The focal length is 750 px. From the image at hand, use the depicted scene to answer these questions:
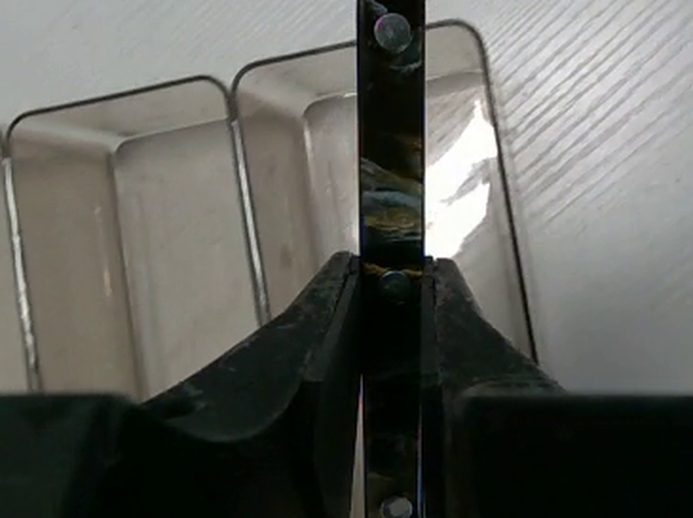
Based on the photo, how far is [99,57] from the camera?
0.306 meters

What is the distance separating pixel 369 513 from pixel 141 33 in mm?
229

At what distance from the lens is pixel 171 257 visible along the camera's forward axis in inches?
11.79

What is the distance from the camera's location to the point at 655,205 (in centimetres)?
24.9

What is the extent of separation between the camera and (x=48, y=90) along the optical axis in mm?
313

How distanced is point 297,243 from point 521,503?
0.831 feet

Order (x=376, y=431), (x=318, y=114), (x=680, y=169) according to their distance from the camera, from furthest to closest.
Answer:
(x=318, y=114)
(x=680, y=169)
(x=376, y=431)

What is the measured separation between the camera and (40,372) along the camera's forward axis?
317 mm

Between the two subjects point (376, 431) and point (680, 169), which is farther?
point (680, 169)

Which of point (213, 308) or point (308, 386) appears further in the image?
point (213, 308)

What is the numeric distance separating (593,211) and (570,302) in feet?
0.109

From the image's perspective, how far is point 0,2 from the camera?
1.043ft

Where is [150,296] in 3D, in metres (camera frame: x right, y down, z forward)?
(-0.076, 0.014, 0.303)

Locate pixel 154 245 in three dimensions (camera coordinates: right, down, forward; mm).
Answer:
(-74, -6, 301)

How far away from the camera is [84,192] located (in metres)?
0.307

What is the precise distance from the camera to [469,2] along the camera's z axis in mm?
264

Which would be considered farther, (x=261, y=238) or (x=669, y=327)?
(x=261, y=238)

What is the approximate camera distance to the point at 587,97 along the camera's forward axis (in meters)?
0.254

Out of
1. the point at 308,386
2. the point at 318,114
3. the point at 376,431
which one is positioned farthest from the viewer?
the point at 318,114

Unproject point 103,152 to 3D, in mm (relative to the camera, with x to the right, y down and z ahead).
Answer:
(-95, -42, 301)

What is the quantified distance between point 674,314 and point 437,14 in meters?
0.137

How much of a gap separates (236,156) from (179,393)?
212 mm
